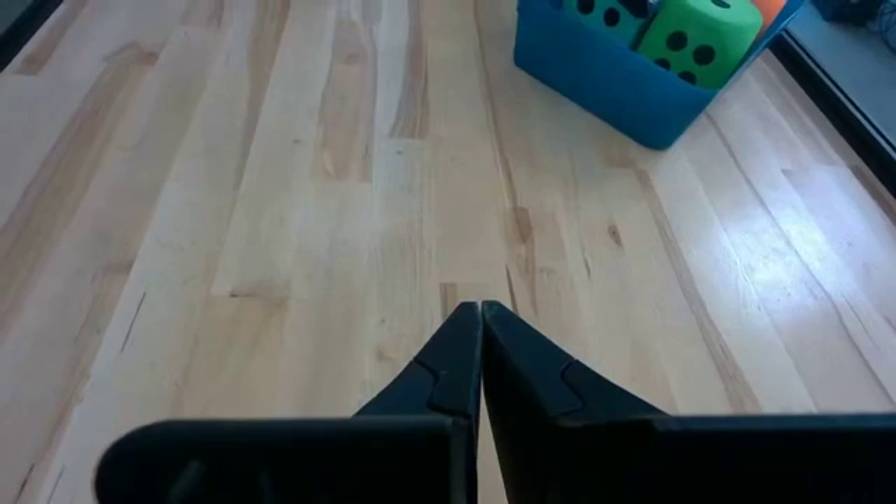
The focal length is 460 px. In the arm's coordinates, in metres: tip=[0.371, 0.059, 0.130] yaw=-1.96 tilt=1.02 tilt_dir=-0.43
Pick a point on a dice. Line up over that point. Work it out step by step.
Dice: at (702, 32)
Where the gripper would land: (442, 466)
Offset right in the image: about 0.204 m
Offset up in the image: about 0.318 m
Image right, in the arm's axes = (cos(yaw), sin(yaw)) = (cos(-1.96), sin(-1.96)) = (-0.379, -0.925)
Image up, in the arm's axes = (-sin(yaw), cos(yaw)) = (0.925, -0.379)
Move = offset right * image right + offset up * image up = 0.204 * (-0.379, -0.925) + 0.318 * (0.925, -0.379) = (0.217, -0.309) m
New position = tip + move = (0.371, 0.059) + (0.217, -0.309) = (0.588, -0.250) m
Length of the move = sqrt(0.217^2 + (-0.309)^2) = 0.378 m
Lined up before the move (within 0.02 m)? 0.378 >= 0.02, so no
